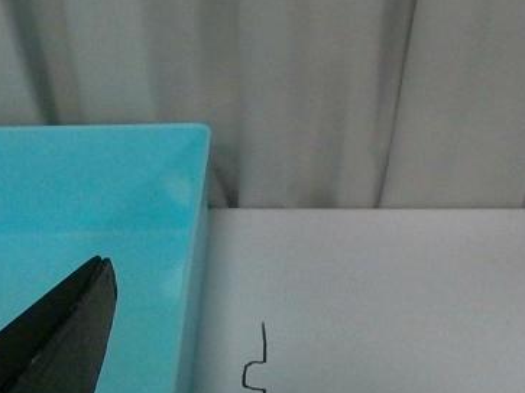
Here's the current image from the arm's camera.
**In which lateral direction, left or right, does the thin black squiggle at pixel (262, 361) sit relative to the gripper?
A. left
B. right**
A

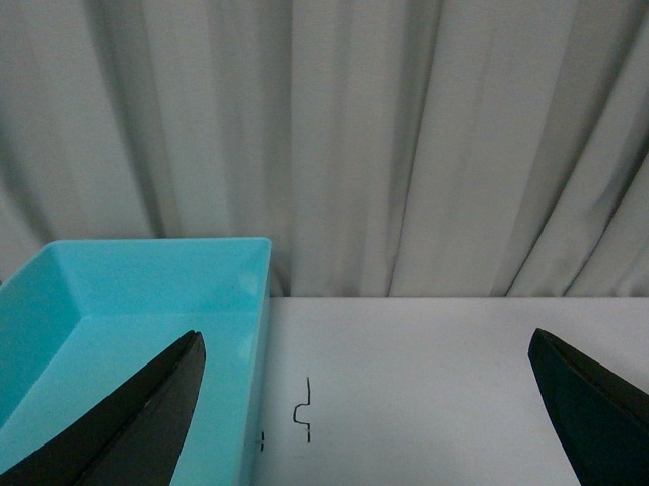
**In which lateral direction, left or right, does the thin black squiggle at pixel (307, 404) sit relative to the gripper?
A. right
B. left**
B

